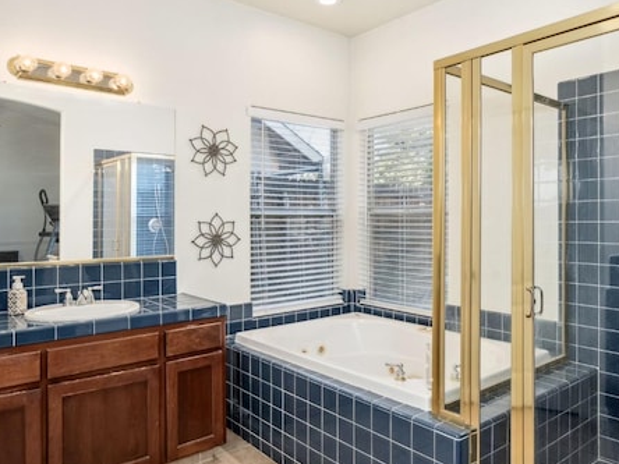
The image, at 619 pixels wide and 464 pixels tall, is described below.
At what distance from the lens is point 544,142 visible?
1.96m

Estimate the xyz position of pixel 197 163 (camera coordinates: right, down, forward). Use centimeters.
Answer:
(-73, -45, 330)

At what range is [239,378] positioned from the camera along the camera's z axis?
3071 millimetres

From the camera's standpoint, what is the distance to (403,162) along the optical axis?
3.61 m

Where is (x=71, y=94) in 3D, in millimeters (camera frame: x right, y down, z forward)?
(-1332, -778, 2856)

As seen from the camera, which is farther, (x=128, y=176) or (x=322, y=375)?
(x=128, y=176)

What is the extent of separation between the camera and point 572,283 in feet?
6.65

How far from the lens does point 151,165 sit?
312cm

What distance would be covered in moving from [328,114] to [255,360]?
6.59 ft

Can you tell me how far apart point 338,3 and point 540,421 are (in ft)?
9.26

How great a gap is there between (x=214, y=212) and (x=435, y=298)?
1.74 m

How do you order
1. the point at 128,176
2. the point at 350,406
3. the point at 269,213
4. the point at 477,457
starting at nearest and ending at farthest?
1. the point at 477,457
2. the point at 350,406
3. the point at 128,176
4. the point at 269,213

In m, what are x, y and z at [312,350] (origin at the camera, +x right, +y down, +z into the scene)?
(0.03, 0.84, 3.53)

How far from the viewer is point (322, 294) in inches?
156

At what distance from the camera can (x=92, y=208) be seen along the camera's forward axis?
9.61ft

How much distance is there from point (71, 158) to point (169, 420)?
1546 millimetres

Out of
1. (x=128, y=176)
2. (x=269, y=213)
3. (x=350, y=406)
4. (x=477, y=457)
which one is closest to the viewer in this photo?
(x=477, y=457)

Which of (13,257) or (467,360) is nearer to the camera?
(467,360)

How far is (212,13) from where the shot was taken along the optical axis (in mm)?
3349

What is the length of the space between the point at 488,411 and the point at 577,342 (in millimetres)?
468

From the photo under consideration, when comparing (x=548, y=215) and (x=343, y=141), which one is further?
(x=343, y=141)

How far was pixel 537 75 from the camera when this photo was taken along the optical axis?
1.91 meters

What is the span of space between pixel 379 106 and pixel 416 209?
862 mm
